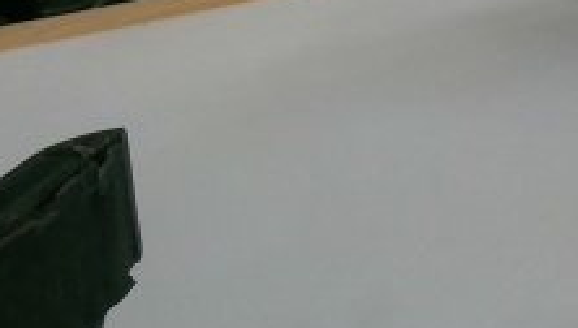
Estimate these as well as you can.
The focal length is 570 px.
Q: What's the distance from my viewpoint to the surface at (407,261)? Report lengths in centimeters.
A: about 23 centimeters
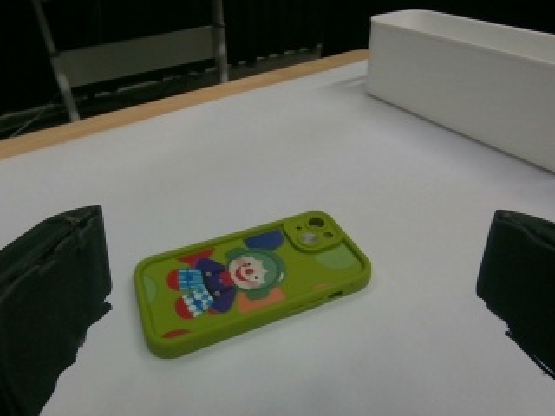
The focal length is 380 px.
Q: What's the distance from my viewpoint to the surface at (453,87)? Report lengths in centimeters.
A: about 41 centimeters
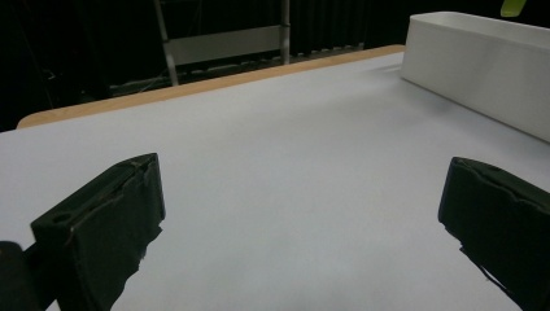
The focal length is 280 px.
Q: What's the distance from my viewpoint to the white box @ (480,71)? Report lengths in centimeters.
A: about 35 centimeters
